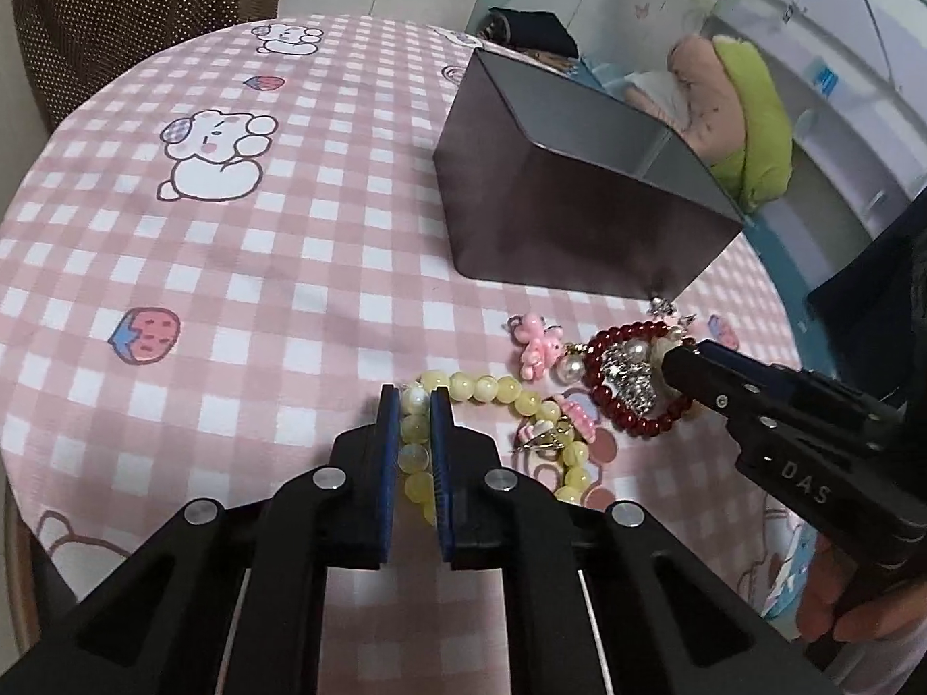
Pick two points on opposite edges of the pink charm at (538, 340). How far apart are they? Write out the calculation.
Physical span ≈ 2.3 cm
Endpoints: (533, 315), (545, 373)
Span in the image = √((545 - 533)² + (373 - 315)²) = 59 px
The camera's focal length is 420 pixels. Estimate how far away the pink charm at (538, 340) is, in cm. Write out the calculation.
Distance from the camera = focal length × physical span / span in the image = 420 × 2.3 / 59 = 16.4 cm
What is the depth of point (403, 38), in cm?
34.4
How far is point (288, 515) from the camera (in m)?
0.066
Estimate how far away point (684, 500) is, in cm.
13.3
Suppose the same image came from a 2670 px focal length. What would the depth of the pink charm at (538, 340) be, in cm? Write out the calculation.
Distance from the camera = focal length × physical span / span in the image = 2670 × 2.3 / 59 = 104.1 cm
